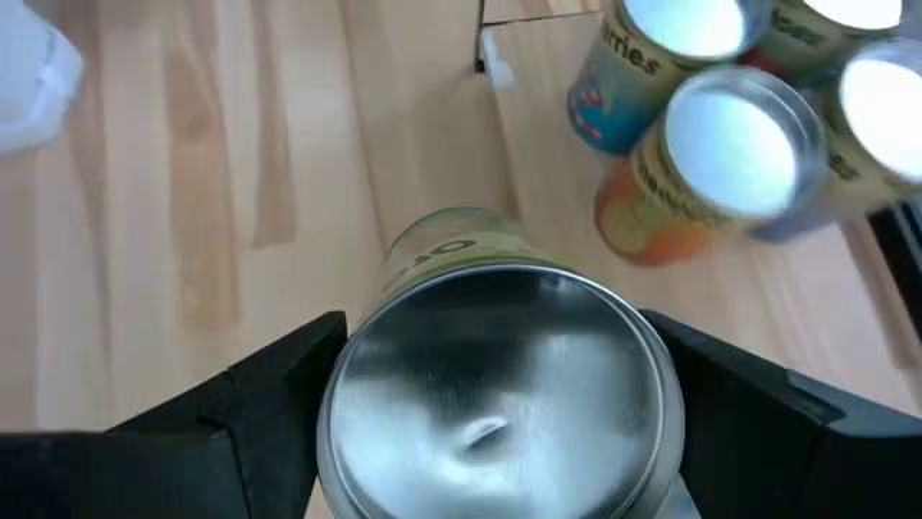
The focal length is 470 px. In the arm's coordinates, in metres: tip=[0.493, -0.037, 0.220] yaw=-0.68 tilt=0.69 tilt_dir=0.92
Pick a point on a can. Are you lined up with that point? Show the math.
Can: pixel (496, 397)
Spot straight below the gripper: (506, 339)
Offset right in the picture ≈ -0.003 m
Offset up in the picture ≈ -0.014 m
Picture right, in the arm's axes = (cos(yaw), sin(yaw)) = (cos(-0.68), sin(-0.68)) = (0.778, -0.629)
Picture up, in the arm's axes = (-sin(yaw), cos(yaw)) = (0.629, 0.778)
Move = offset right · picture right + offset up · picture up = -0.003 · (0.778, -0.629) + (-0.014) · (0.629, 0.778) = (-0.011, -0.009) m
Goal = tip + move = (0.493, -0.037) + (-0.011, -0.009) = (0.482, -0.046) m
Distance to move = √((-0.011)² + (-0.009)²) = 0.014 m
Lined up (within 0.02 m)? 0.014 < 0.02, so yes
